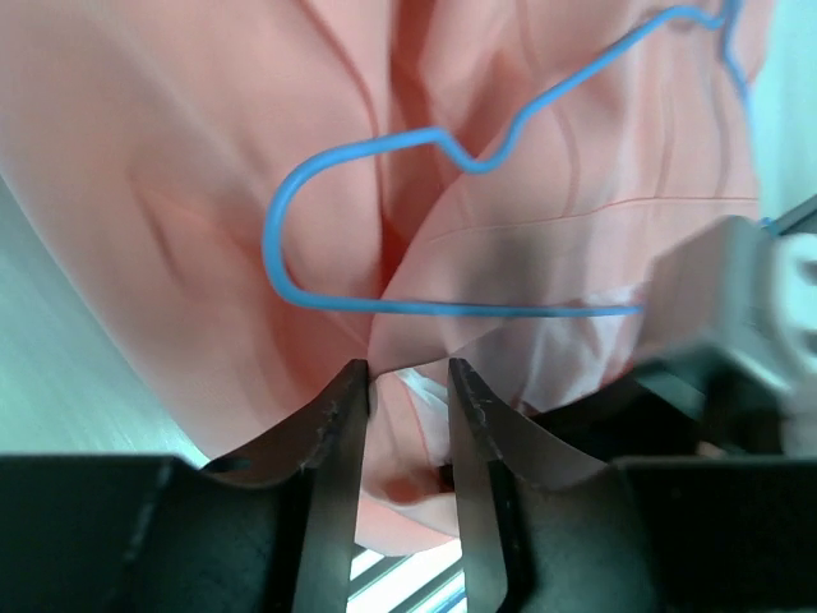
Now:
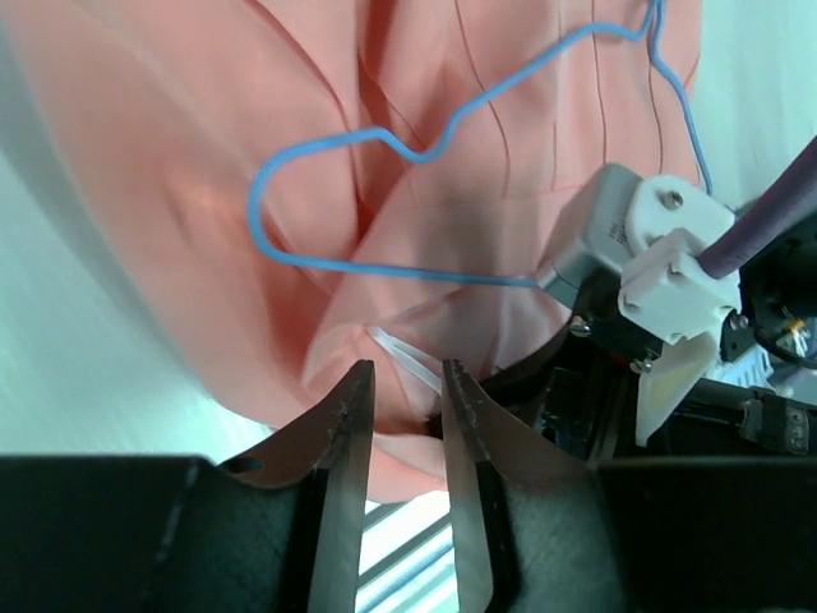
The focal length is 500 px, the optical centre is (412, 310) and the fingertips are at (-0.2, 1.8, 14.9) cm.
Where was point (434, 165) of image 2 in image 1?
[491, 176]
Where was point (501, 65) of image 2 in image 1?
[568, 53]
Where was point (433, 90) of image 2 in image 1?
[484, 82]
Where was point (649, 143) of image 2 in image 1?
[711, 153]
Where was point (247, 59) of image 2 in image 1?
[250, 33]
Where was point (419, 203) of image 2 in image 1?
[468, 221]
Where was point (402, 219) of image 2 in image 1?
[447, 240]
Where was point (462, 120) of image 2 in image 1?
[527, 121]
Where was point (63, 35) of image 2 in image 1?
out of view
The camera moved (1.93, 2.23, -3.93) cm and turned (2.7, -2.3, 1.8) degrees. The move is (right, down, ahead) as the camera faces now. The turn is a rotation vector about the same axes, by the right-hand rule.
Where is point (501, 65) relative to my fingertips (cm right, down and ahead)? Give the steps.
In image 1: (568, 53)
Lens distortion: small
Without the rotation = (568, 53) rotated by (-2.7, 2.3, -1.8) degrees = (579, 74)
Shift in x = 579 - 501 = 78 px
Pixels from centre = 579 - 412 = 167 px
Depth = (focal length * move right - pixels from centre * move ahead) / shift = (500 * 1.93 - 167 * (-3.93)) / 78 = (965 - (-656.31)) / 78 = 1621.31 / 78 = 20.8 cm
Right of the camera = (x - centre x) * depth / focal length = (501 - 412) * 20.8 / 500 = 3.7 cm
Down from the camera = (y - centre y) * depth / focal length = (65 - 310) * 20.8 / 500 = -10.2 cm
Offset = (right, down, depth) - fingertips = (3.7, -10.2, 20.8) - (-0.2, 1.8, 14.9) = (3.9, -12.0, 5.9) cm
Would closing now pinch that exact spot? no
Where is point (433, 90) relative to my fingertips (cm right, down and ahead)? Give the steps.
In image 1: (484, 82)
Lens distortion: small
Without the rotation = (484, 82) rotated by (-2.7, 2.3, -1.8) degrees = (496, 106)
Shift in x = 496 - 433 = 63 px
Pixels from centre = 496 - 412 = 84 px
Depth = (focal length * move right - pixels from centre * move ahead) / shift = (500 * 1.93 - 84 * (-3.93)) / 63 = (965 - (-330.12)) / 63 = 1295.12 / 63 = 20.6 cm
Right of the camera = (x - centre x) * depth / focal length = (433 - 412) * 20.6 / 500 = 0.9 cm
Down from the camera = (y - centre y) * depth / focal length = (90 - 310) * 20.6 / 500 = -9.1 cm
Offset = (right, down, depth) - fingertips = (0.9, -9.1, 20.6) - (-0.2, 1.8, 14.9) = (1.1, -10.9, 5.7) cm
Would closing now pinch that exact spot? no
